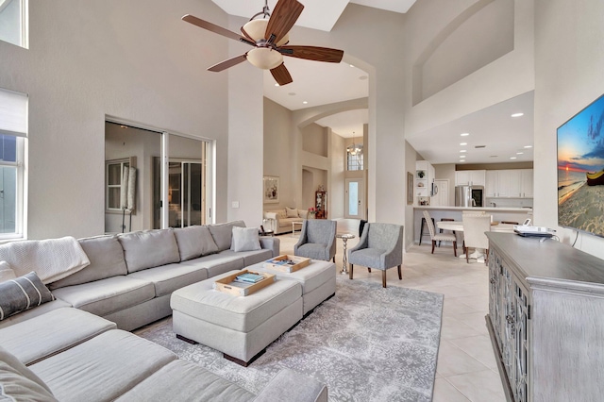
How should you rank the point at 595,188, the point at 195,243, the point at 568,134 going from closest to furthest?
the point at 595,188 → the point at 568,134 → the point at 195,243

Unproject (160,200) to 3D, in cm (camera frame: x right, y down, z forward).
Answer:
(-230, -1, 453)

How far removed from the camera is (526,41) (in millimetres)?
3305

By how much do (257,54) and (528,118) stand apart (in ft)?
13.9

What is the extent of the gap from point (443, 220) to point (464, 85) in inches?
141

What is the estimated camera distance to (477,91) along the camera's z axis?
411 cm

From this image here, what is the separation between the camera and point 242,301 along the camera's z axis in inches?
86.8

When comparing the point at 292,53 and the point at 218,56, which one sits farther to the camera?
the point at 218,56

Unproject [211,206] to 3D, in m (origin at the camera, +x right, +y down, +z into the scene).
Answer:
(-1.68, 0.10, 5.18)

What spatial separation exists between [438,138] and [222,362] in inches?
224

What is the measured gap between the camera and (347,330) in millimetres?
2605

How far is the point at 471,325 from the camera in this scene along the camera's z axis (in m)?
2.78

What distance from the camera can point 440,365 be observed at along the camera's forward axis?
83.4 inches

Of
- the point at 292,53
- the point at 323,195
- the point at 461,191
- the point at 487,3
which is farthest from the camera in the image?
the point at 323,195

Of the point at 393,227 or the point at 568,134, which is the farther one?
the point at 393,227

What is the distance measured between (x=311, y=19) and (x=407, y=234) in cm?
490

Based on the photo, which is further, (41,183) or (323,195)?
(323,195)

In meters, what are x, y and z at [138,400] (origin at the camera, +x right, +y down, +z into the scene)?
(-0.66, 0.80, 1.11)

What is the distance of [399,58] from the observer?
615 centimetres

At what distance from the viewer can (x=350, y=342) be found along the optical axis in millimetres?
2404

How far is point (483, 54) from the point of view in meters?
5.22

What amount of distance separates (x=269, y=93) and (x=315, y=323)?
304 inches

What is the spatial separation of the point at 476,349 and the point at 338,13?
5474 millimetres
